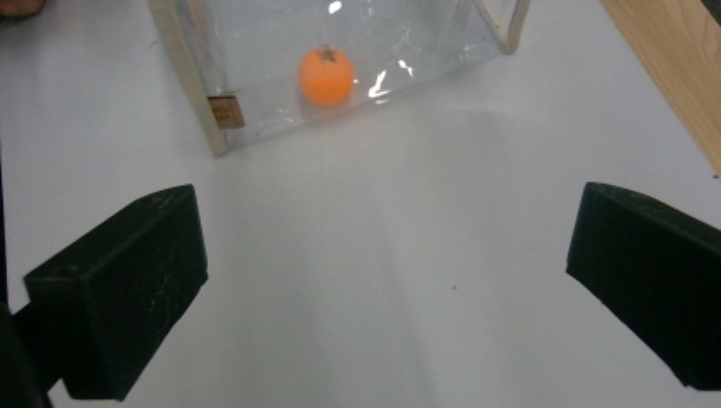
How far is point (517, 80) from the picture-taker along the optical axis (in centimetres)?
28.5

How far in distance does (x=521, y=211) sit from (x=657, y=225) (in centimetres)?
19.7

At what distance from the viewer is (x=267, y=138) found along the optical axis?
279 mm

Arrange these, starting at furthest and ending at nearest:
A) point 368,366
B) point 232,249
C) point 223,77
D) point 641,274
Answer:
point 223,77
point 232,249
point 368,366
point 641,274

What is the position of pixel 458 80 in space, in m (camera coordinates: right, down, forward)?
(0.077, -0.096, 0.287)

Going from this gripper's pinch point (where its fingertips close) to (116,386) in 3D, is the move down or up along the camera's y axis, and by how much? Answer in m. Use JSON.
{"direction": "down", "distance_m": 0.023}

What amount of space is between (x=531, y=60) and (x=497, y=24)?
0.132 ft

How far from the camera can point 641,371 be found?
0.23m

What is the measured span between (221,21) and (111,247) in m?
0.31

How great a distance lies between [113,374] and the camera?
59 millimetres

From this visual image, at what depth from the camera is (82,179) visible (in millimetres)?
275

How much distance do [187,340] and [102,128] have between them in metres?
0.18

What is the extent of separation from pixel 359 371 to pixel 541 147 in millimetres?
201

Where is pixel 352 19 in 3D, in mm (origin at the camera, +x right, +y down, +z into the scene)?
(-6, -153, 306)

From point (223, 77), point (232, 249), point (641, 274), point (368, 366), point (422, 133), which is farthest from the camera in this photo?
point (223, 77)

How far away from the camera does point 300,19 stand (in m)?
0.31

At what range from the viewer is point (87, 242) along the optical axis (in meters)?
0.06

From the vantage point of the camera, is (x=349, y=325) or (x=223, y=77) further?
(x=223, y=77)

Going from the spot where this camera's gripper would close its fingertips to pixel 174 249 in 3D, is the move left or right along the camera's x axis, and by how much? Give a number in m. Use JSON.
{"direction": "left", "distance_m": 0.047}

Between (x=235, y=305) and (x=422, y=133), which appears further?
(x=422, y=133)

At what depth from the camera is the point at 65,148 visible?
0.28m

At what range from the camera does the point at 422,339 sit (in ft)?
0.77

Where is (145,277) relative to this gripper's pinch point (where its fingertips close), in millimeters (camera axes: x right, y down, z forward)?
(-48, 7, -46)

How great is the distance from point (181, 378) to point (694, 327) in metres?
0.26

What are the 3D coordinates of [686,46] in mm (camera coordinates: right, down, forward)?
(275, -132, 310)

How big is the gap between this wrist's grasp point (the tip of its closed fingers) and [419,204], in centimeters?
15.2

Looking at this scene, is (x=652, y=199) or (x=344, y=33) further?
(x=344, y=33)
